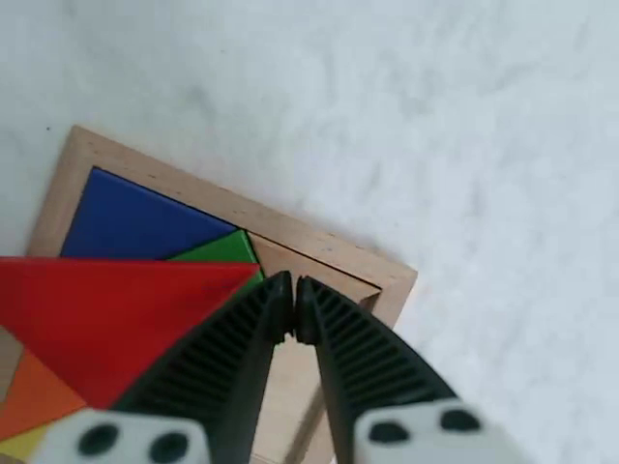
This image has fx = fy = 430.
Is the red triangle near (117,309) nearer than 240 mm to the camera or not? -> Yes
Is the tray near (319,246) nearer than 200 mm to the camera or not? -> Yes
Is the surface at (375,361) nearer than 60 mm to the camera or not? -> No
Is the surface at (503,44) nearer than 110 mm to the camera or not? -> No
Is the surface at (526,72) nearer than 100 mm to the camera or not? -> No
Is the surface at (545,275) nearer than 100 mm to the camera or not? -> No
